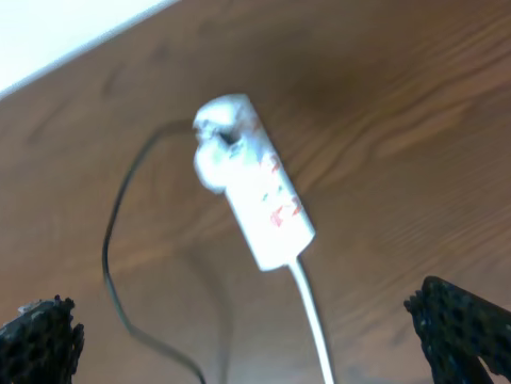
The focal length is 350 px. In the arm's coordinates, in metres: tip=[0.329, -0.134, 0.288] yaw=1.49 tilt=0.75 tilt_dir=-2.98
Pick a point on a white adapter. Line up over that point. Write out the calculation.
White adapter: pixel (238, 166)
Spot straight below the gripper: (290, 300)
Gap right in the image ~ -0.044 m
Gap up in the image ~ 0.135 m
Image right, in the arm's axes = (cos(yaw), sin(yaw)) = (cos(1.49), sin(1.49)) = (0.081, 0.997)
Image up, in the arm's axes = (-sin(yaw), cos(yaw)) = (-0.997, 0.081)
Move = gap right * image right + gap up * image up = -0.044 * (0.081, 0.997) + 0.135 * (-0.997, 0.081) = (-0.138, -0.033) m
Target = tip + move = (0.329, -0.134) + (-0.138, -0.033) = (0.191, -0.167) m
Distance to move = sqrt((-0.138)**2 + (-0.033)**2) = 0.142 m
Already lined up (within 0.02 m)? 0.142 >= 0.02, so no
